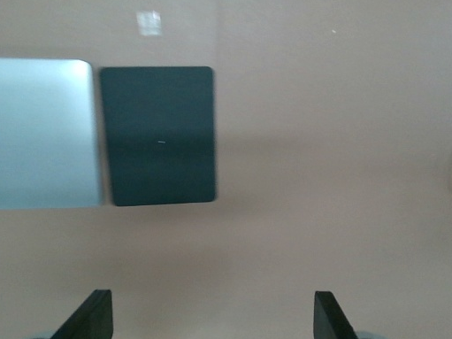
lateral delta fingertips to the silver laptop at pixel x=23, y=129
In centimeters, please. Left 29 cm
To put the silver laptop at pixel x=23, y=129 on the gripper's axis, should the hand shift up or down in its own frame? Up
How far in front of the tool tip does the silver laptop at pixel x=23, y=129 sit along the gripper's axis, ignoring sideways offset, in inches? 12 in
